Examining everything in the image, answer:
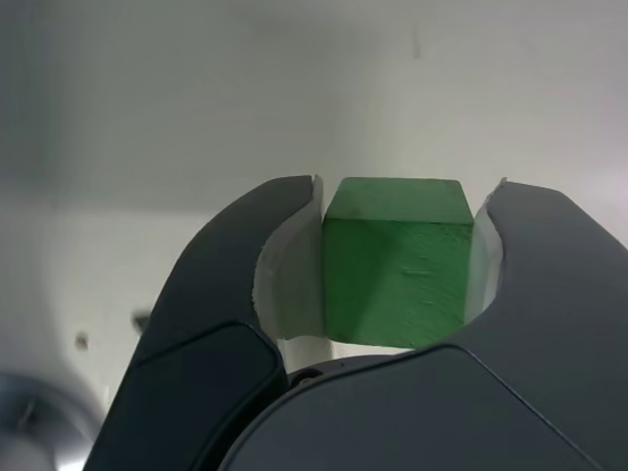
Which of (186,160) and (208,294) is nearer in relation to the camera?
(208,294)

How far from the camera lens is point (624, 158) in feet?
0.573

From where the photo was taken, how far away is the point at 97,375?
0.280 metres

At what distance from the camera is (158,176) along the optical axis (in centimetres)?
21.2

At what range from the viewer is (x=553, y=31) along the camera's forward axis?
0.160m

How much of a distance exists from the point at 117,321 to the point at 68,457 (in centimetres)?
11.0

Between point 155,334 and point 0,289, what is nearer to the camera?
point 155,334

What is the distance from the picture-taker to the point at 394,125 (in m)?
0.184

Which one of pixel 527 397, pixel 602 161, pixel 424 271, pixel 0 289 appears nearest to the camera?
pixel 527 397

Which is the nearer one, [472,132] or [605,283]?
[605,283]

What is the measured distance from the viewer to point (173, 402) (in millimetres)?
64

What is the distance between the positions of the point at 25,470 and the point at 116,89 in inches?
9.44

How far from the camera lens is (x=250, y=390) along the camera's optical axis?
0.064 m

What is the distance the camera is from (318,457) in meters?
0.053

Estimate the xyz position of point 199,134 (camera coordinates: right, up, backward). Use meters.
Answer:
(-0.052, 0.046, -0.199)

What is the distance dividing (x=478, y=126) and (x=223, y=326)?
0.480 ft

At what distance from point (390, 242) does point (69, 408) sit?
0.275m

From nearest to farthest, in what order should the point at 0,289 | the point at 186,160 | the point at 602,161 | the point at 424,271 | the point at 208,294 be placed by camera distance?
1. the point at 208,294
2. the point at 424,271
3. the point at 602,161
4. the point at 186,160
5. the point at 0,289

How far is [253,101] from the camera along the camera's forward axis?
189 millimetres

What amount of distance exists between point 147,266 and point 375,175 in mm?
130

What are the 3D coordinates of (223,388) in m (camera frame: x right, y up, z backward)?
(-0.013, -0.022, -0.065)

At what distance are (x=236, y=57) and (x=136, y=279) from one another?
131 millimetres

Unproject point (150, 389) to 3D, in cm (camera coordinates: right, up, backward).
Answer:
(-2.4, -2.3, -6.6)
